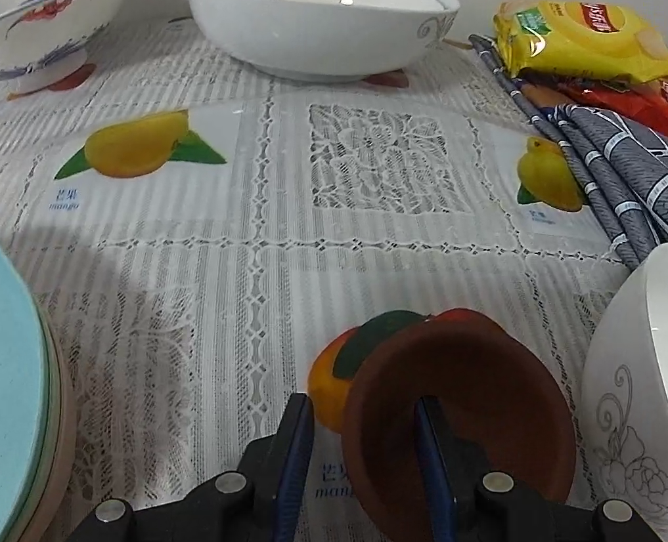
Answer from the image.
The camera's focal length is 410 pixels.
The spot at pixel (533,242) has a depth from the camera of 18.8 cm.
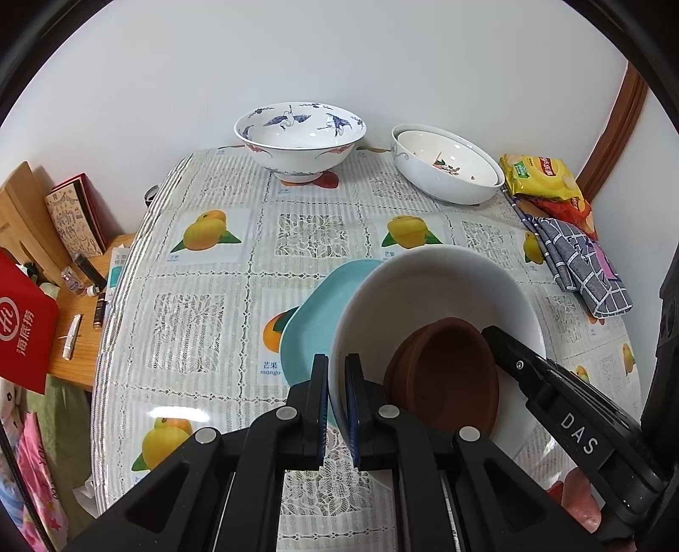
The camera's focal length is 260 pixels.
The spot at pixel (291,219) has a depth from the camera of 29.9 cm.
